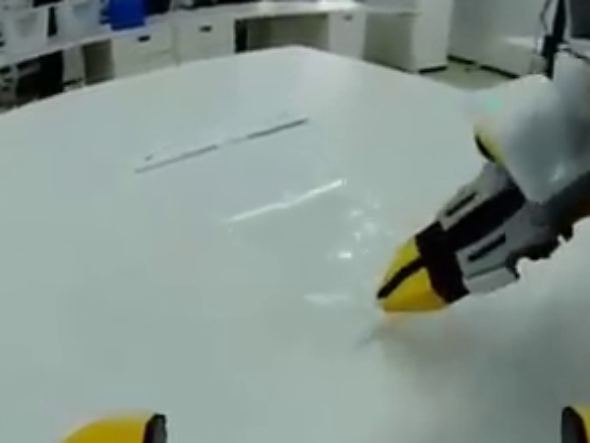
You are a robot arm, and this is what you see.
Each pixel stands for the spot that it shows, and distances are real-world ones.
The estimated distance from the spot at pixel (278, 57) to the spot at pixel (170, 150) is 68.0 cm.
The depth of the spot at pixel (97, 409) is 24.9 cm.
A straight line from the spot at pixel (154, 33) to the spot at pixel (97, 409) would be 245.0 cm long.
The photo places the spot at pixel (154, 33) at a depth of 225.1 cm.
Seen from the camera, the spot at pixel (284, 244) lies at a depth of 40.6 cm.
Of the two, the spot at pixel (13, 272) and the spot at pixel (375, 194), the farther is the spot at pixel (375, 194).
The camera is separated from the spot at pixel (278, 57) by 116.7 cm.
